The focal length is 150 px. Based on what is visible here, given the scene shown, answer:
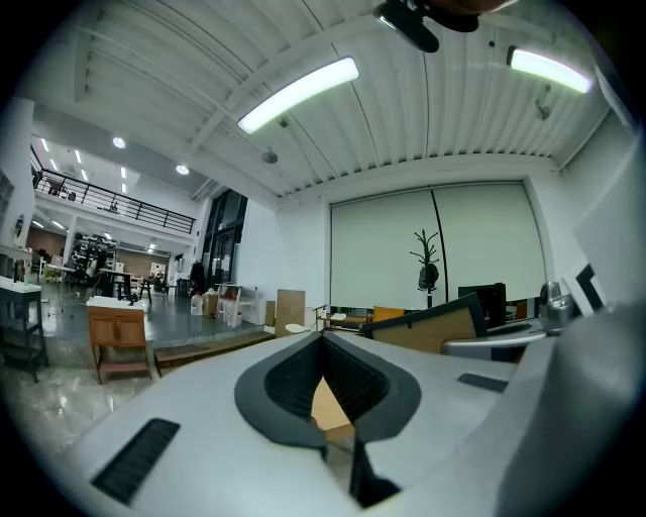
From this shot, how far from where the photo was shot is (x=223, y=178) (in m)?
2.029

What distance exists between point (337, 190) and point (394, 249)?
136.5 centimetres

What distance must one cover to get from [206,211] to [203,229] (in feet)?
2.367

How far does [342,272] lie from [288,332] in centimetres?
141.7

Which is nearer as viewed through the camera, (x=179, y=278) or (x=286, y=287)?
(x=286, y=287)

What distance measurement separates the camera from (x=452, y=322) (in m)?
0.125

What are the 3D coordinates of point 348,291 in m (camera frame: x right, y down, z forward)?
(0.438, 0.545, 2.421)

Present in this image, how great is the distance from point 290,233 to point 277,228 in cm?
41.0

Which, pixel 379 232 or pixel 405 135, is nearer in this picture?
pixel 405 135

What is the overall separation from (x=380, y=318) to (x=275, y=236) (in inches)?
98.09

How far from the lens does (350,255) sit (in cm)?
251.3

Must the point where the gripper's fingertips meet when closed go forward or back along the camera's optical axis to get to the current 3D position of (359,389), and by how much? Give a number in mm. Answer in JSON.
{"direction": "back", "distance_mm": 43}

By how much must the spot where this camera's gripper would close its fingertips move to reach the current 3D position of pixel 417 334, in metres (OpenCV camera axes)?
(0.104, 0.037, 0.042)

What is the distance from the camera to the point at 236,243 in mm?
4393

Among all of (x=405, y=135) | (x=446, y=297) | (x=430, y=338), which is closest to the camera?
(x=430, y=338)

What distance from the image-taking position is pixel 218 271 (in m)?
4.660

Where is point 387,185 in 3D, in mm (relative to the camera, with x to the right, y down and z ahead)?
(1054, -1169, 2223)

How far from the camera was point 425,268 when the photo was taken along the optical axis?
1617mm

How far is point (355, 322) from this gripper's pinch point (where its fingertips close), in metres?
1.870

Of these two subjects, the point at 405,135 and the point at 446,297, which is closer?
the point at 405,135

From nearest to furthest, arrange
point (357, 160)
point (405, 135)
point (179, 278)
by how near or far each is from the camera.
1. point (405, 135)
2. point (357, 160)
3. point (179, 278)

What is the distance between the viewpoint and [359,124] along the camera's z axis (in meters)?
1.469

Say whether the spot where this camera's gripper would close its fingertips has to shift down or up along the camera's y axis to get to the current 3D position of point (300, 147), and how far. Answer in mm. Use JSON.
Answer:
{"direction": "up", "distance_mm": 1586}

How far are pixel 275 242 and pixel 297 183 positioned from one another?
127.1 centimetres

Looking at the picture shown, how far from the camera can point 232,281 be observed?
4.156 m

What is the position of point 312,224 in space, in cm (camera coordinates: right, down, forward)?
(-16.7, -60.0, 273.2)

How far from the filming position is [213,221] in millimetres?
4987
